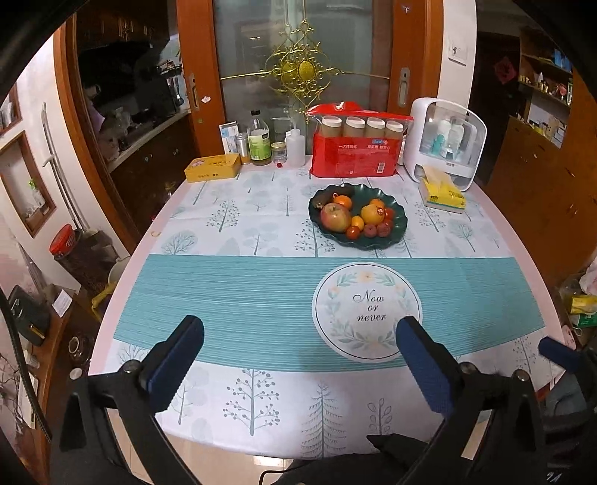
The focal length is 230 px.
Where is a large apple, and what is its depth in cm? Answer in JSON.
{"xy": [334, 214], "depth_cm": 47.2}
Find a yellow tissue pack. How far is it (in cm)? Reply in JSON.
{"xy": [438, 191], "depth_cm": 55.6}
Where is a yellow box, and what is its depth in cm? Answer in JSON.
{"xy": [216, 167], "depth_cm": 68.7}
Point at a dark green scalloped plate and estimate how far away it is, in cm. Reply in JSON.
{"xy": [361, 194], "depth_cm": 60.7}
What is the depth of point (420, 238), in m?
0.503
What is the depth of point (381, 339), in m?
0.346
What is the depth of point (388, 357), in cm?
32.3
